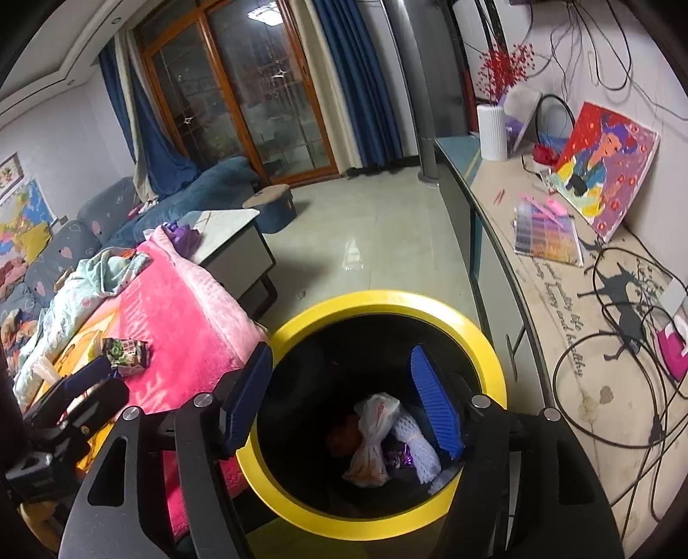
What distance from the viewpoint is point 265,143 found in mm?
2250

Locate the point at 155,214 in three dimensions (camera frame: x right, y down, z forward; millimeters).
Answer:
(-1472, -540, 1658)

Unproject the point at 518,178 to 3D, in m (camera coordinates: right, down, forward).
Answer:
(0.516, -0.303, 0.600)

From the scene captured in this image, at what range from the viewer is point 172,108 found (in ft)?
6.276

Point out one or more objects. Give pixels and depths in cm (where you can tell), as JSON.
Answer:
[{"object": "tiled floor", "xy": [378, 223], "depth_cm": 145.2}, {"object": "white bag", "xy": [372, 434], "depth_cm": 37.1}, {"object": "yellow-rimmed bin", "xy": [389, 518]}, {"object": "long worktop", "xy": [559, 301], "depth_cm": 30.4}]

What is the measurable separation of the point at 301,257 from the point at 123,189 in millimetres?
2626

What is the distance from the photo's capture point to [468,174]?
0.691m

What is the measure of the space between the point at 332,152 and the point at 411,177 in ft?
2.118

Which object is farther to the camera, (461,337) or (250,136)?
(250,136)

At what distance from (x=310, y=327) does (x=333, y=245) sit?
3.662 feet

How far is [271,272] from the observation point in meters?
1.369

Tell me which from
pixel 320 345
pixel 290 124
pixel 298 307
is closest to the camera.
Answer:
pixel 320 345

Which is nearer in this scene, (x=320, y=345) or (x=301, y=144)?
(x=320, y=345)

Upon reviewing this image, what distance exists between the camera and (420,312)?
28.6 cm

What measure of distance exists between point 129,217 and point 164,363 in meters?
2.880

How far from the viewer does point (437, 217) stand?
1345 mm

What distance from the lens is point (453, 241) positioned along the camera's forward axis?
1.164 metres

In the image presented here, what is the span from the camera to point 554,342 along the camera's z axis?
0.869 feet
